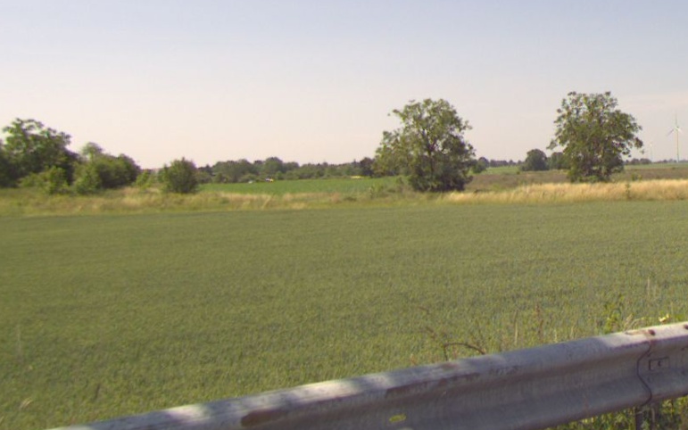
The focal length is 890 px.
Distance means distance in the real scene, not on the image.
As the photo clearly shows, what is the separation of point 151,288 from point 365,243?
1354 centimetres

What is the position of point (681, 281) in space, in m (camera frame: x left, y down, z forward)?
(-10.32, 2.03, 26.00)

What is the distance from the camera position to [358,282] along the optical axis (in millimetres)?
30217

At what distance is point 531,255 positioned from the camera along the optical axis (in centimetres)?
3425

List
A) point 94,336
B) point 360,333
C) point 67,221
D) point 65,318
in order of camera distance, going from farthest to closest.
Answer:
point 67,221, point 65,318, point 94,336, point 360,333

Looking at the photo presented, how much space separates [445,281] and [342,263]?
7616 millimetres

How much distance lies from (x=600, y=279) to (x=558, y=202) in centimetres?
4128

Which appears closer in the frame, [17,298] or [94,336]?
[94,336]

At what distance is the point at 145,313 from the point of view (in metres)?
26.4

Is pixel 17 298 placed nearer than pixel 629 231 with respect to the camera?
Yes

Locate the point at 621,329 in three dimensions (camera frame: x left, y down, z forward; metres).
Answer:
(-6.15, 2.50, 19.12)

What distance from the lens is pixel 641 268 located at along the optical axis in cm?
2897

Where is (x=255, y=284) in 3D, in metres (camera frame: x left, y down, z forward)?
(2.79, 2.20, 30.78)

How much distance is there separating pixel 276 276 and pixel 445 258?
6.71 metres

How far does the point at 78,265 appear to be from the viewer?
40057 millimetres

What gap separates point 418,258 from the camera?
1426 inches

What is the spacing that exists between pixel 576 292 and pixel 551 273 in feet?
12.5

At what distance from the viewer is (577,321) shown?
2037 cm

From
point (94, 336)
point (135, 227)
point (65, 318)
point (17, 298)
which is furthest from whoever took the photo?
point (135, 227)

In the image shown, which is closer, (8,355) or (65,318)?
(8,355)

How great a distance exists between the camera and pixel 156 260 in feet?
133

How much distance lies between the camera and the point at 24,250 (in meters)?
49.5

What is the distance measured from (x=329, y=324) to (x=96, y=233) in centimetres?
3874
